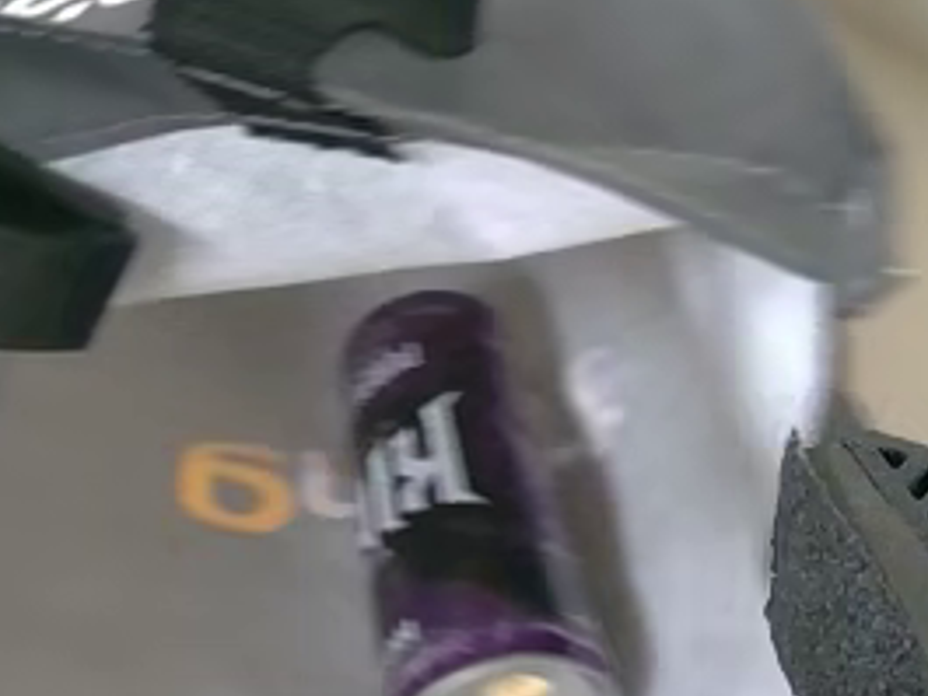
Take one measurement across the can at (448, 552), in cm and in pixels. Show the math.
Actual span ≈ 5.1 cm
Edge pixels: (374, 578), (556, 516)
Span in the image = √((556 - 374)² + (578 - 516)²) = 192 px
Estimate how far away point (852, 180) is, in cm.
19.0
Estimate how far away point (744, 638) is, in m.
0.33
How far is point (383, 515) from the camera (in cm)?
37.0
